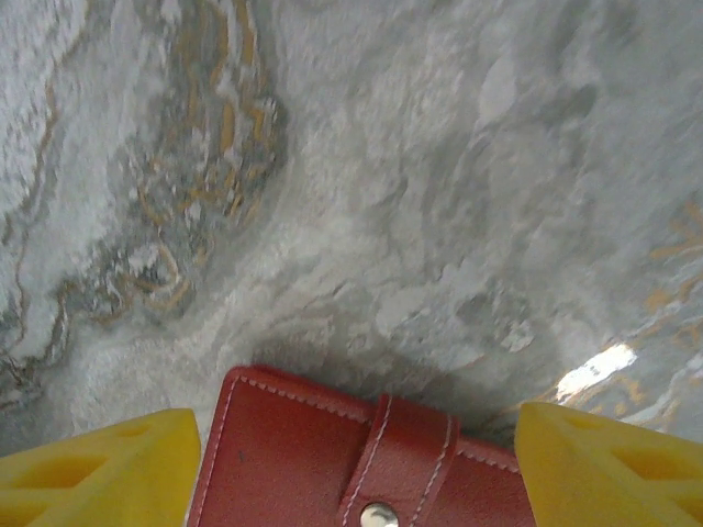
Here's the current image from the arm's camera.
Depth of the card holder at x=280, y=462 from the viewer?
12.1 cm
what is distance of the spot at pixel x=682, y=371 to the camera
11.0 cm
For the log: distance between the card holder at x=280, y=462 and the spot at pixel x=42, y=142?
12.1 cm
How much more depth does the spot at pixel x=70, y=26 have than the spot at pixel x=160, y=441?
4.6 cm
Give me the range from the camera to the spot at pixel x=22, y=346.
14.7 cm
